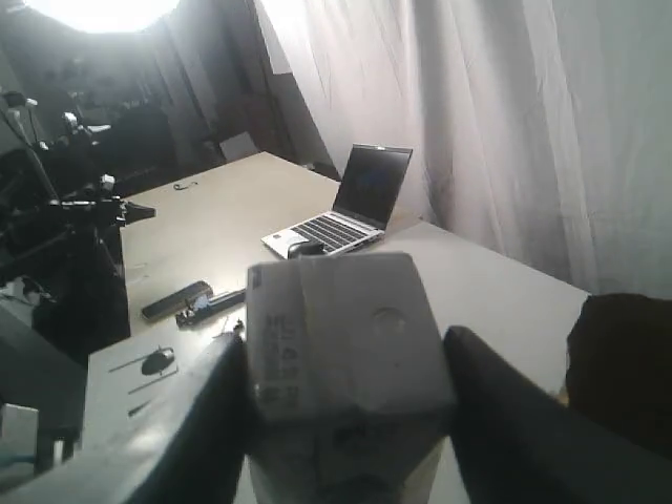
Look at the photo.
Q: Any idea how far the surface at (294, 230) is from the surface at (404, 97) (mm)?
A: The direct distance between the surface at (294, 230) and the surface at (404, 97) works out to 435 millimetres.
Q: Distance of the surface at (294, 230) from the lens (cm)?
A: The distance between the lens and the surface at (294, 230) is 134.8 centimetres.
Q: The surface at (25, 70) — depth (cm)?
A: From the lens, the surface at (25, 70) is about 262.9 centimetres away.
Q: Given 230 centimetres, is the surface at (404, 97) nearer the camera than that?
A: yes
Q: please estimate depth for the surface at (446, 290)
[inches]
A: The surface at (446, 290) has a depth from the camera of 36.1 inches.
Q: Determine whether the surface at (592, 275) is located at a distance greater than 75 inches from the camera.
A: no
